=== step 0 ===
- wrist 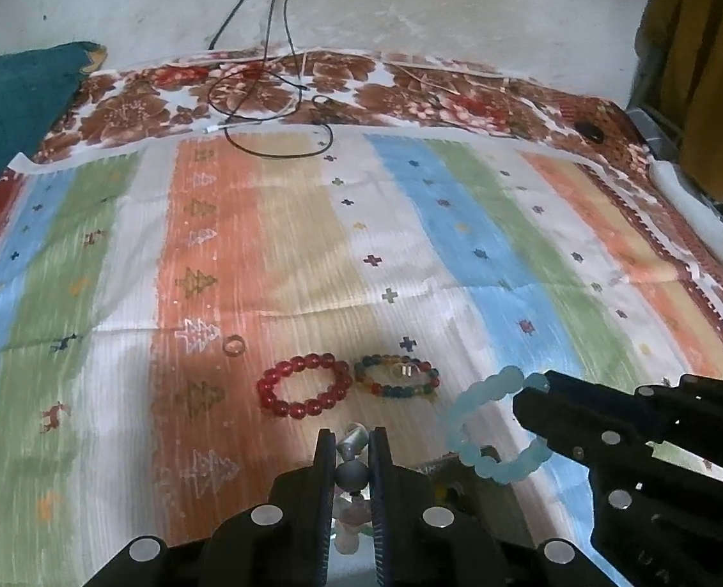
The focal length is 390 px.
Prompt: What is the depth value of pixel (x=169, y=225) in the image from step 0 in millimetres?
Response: Approximately 426 mm.

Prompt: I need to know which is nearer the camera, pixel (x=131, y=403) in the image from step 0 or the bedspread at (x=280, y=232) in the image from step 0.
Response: That's pixel (x=131, y=403) in the image from step 0.

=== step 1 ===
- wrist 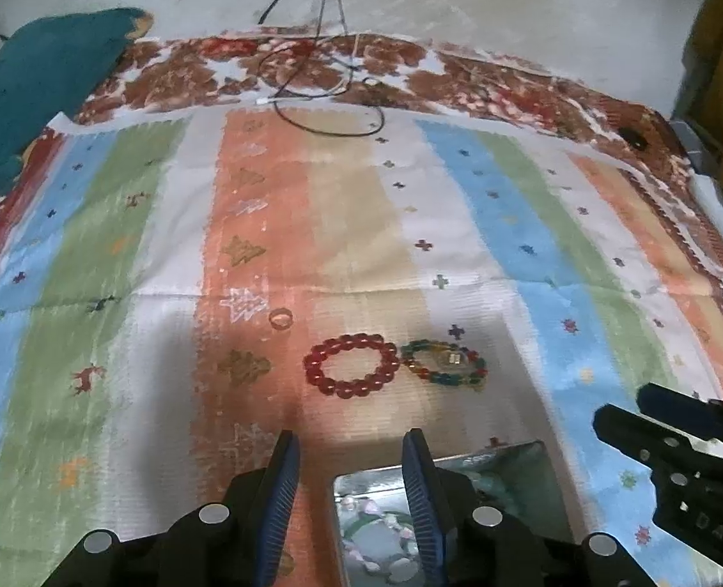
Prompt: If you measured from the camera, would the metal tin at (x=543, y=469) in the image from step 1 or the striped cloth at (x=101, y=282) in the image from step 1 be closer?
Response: That's the metal tin.

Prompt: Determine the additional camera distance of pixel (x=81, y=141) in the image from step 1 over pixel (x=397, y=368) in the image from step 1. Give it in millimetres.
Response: My estimate is 183 mm.

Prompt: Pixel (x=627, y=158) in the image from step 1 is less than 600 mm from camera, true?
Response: nope

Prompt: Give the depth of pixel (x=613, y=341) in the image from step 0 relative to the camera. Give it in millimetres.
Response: That's 413 mm.

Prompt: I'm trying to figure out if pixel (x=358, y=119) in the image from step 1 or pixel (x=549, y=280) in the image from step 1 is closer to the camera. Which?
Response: Pixel (x=549, y=280) in the image from step 1 is closest.

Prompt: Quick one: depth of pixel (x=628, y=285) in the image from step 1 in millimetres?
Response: Looks like 464 mm.

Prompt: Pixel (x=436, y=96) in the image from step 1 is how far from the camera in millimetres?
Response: Depth: 744 mm.

